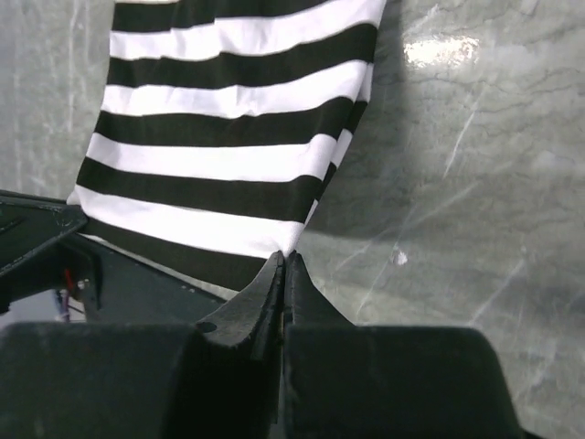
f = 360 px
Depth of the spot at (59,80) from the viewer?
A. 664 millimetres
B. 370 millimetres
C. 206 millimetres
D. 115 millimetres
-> B
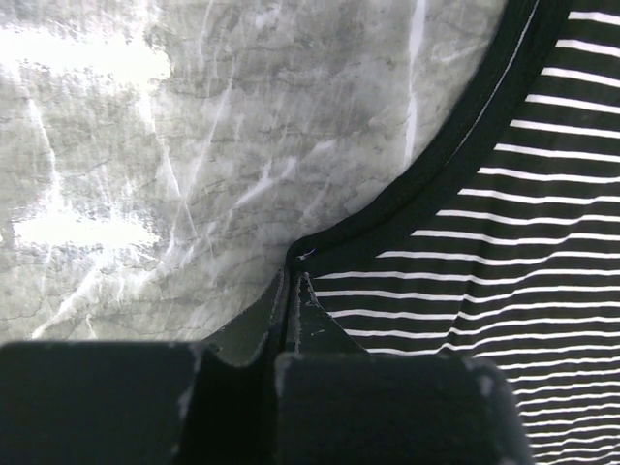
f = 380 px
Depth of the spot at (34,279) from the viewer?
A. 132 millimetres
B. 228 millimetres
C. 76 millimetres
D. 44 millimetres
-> A
